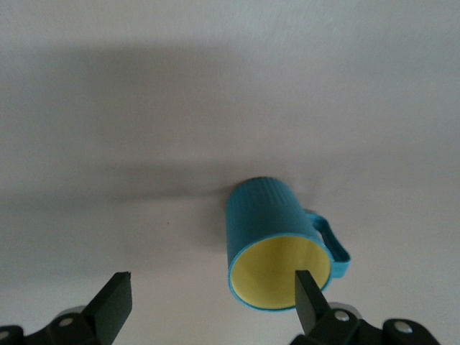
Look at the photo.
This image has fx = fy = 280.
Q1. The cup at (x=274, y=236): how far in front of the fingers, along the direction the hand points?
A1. approx. 34 mm

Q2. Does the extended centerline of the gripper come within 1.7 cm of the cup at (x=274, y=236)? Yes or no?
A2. no

